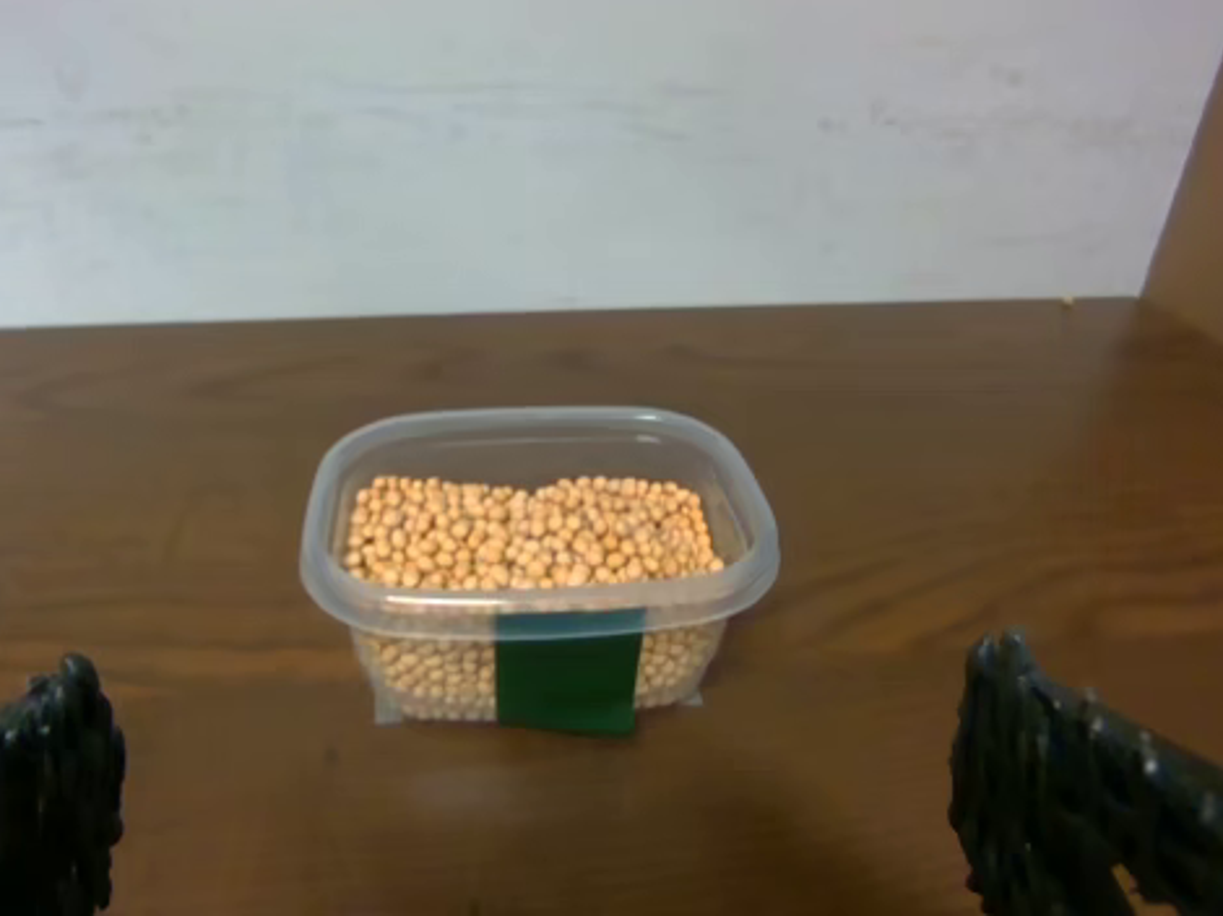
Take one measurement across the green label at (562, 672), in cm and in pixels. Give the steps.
Real size ≈ 4.5 cm
Endpoints: (498, 672), (636, 672)
Size in pixels = 636 - 498 = 138 px
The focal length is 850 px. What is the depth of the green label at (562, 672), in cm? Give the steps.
Distance from the camera = focal length · real size / size in pixels = 850 · 4.5 / 138 = 27.7 cm
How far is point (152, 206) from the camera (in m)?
0.56
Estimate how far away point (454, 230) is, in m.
0.58
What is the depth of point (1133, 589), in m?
0.36
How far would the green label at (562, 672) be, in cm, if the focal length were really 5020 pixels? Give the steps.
Distance from the camera = focal length · real size / size in pixels = 5020 · 4.5 / 138 = 163.7 cm
